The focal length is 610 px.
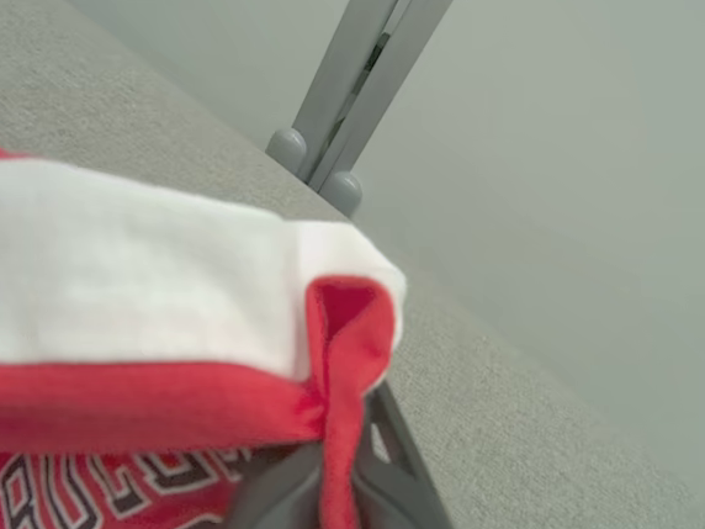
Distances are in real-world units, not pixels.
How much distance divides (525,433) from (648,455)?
98mm

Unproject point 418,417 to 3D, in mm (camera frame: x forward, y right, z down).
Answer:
(245, 27, 62)

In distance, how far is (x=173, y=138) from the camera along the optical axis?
0.999ft

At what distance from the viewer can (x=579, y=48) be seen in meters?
0.516

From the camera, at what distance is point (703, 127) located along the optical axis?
50.5 cm

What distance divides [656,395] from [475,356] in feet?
1.297

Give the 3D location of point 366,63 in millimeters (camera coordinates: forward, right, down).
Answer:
(593, 13, -186)

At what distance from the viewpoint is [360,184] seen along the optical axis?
2.108 ft

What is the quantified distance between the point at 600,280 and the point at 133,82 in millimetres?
446

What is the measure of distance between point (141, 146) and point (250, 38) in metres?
0.373

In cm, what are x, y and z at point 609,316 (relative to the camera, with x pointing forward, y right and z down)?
(59.4, 24.5, 5.1)

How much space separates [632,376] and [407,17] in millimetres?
402

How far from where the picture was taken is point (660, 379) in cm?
60.0

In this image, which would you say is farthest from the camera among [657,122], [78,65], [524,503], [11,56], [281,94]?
[281,94]

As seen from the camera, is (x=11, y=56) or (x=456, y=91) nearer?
(x=11, y=56)

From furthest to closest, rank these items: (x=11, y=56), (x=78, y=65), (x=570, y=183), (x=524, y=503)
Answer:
(x=570, y=183) > (x=78, y=65) > (x=11, y=56) > (x=524, y=503)

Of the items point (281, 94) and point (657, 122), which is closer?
point (657, 122)

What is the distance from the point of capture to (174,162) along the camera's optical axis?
0.288 meters

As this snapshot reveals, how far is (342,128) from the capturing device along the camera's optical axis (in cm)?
62.7

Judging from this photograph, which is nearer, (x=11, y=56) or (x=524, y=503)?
(x=524, y=503)

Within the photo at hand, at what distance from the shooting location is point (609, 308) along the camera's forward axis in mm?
593

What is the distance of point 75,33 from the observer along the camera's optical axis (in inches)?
13.31

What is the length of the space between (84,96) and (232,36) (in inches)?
14.28
